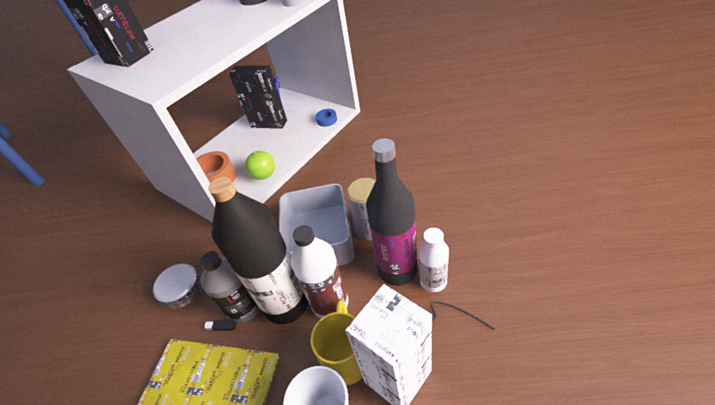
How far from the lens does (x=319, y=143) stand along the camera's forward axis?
1.004 m

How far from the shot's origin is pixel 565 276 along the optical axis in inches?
26.78

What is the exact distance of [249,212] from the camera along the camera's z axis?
0.520m

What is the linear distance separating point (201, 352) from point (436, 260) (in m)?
0.432

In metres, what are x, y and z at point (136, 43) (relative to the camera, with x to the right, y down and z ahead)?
(-0.413, -0.297, 0.723)

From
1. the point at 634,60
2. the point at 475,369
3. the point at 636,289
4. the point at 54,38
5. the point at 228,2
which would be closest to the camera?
the point at 475,369

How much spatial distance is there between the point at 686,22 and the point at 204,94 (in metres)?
1.535

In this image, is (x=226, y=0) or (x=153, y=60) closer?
(x=153, y=60)

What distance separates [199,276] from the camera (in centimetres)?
77.1

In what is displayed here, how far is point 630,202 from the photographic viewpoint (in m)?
0.767

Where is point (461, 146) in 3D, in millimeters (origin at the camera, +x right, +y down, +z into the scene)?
(254, -137, 946)

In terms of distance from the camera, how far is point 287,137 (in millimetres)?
1043

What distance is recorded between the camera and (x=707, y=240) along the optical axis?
2.261 feet

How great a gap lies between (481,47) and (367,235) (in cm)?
83.2

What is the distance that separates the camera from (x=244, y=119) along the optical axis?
113.1cm

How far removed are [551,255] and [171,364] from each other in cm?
69.8

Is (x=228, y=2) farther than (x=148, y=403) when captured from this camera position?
Yes

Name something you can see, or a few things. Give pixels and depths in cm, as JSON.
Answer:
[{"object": "mug", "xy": [335, 344], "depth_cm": 65.1}, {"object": "bin", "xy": [319, 217], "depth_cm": 85.0}, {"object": "bottle", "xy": [227, 288], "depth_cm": 62.9}]
